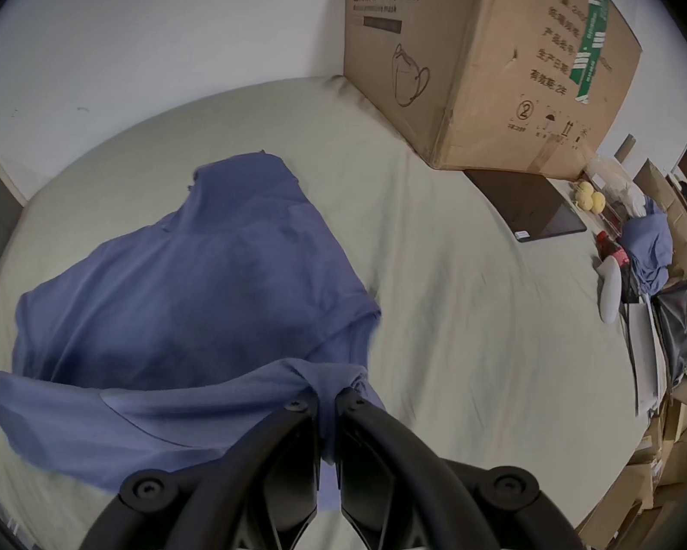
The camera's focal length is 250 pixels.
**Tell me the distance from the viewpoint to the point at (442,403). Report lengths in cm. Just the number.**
19.3

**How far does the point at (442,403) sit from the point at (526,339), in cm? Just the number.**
13.3

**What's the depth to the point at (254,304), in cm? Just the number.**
22.7

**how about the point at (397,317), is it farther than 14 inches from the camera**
no

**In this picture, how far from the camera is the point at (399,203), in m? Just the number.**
0.314

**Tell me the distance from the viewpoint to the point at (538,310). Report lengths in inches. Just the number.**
9.7

